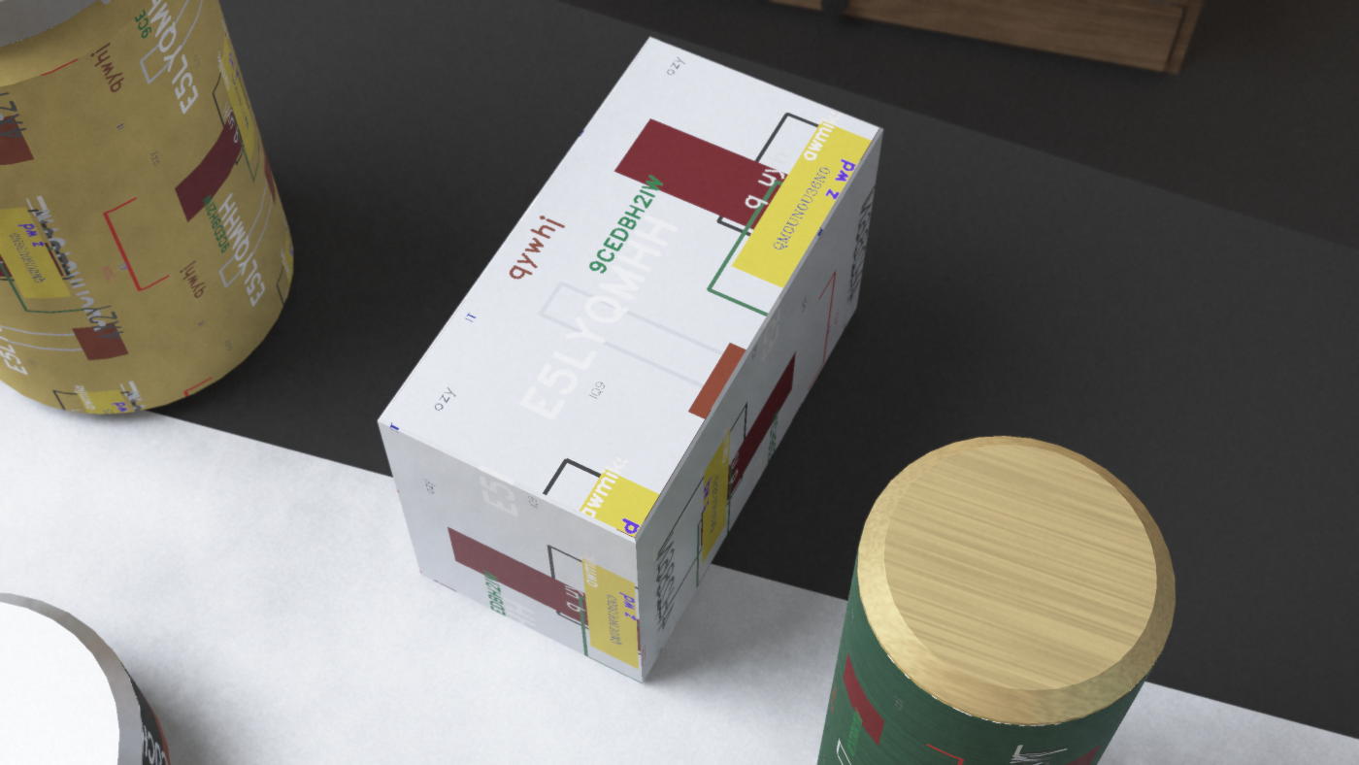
Operator: distance camera the box at pixel x=635, y=354
a: 27 centimetres b: 39 centimetres
Robot: b
Operator: what is distance of the point at x=42, y=399 to the camera
a: 66 centimetres b: 23 centimetres c: 32 centimetres d: 46 centimetres
Robot: d
Operator: how far away is the point at x=1109, y=492 from the camera in this shot
a: 65 centimetres b: 30 centimetres
Robot: b
Operator: How far away from the viewer does the point at x=709, y=525 sit?
a: 30 centimetres b: 42 centimetres
Robot: b
Operator: Under 20 centimetres from the camera, the point at x=1044, y=711?
a: Yes b: No
Robot: b
